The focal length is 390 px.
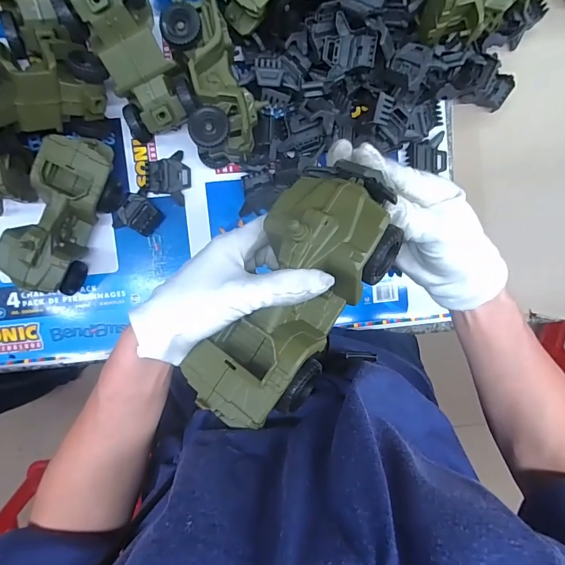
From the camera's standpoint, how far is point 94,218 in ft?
1.488

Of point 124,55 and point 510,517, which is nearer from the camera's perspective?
point 510,517

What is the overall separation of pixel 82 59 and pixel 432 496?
0.503 metres

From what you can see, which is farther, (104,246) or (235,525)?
(104,246)

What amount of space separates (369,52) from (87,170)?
33.7 centimetres

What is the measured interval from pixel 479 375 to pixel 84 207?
44.3cm

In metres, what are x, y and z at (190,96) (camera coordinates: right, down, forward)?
(-0.102, -0.204, 0.435)

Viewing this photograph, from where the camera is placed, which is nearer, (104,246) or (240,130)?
(240,130)

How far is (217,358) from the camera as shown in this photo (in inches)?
10.26

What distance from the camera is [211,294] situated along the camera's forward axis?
244 mm

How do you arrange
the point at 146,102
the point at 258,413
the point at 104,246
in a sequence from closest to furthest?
the point at 258,413 < the point at 146,102 < the point at 104,246

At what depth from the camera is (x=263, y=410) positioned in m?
0.239

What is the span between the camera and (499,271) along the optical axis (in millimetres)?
321

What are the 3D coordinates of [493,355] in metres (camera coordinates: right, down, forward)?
(0.179, 0.063, 0.333)

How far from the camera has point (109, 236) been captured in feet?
1.627

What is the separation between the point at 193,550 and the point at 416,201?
0.264 metres

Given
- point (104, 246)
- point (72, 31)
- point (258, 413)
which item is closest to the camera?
point (258, 413)

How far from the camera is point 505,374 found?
33.1cm

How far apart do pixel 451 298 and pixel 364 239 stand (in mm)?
133

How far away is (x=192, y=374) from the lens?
10.45 inches

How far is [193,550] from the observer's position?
0.172 m

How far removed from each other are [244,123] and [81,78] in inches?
7.18

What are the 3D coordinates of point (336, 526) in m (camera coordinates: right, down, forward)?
(0.026, 0.120, 0.183)
